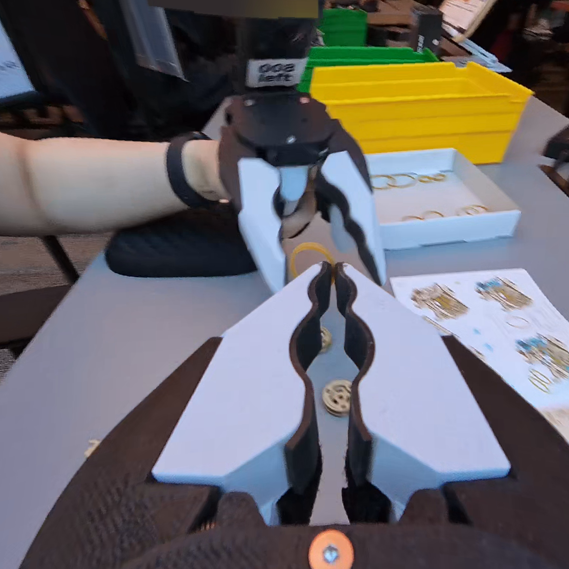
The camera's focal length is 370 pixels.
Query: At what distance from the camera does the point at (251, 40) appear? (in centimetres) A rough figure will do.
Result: 23
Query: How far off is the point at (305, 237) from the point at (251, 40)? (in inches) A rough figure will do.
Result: 9
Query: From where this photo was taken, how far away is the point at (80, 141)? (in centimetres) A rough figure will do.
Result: 43
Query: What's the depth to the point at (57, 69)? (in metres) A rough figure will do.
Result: 1.03
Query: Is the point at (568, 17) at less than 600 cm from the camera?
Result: yep
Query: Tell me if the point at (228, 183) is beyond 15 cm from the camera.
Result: yep
